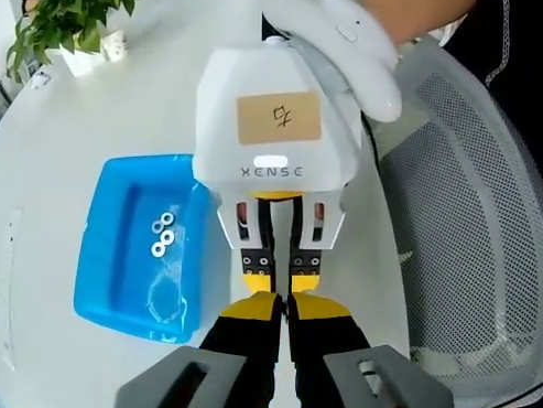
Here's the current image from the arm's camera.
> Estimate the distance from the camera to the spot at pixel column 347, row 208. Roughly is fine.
25 cm.
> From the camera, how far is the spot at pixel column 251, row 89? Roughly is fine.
7 cm.
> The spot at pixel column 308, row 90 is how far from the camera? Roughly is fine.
6 cm.
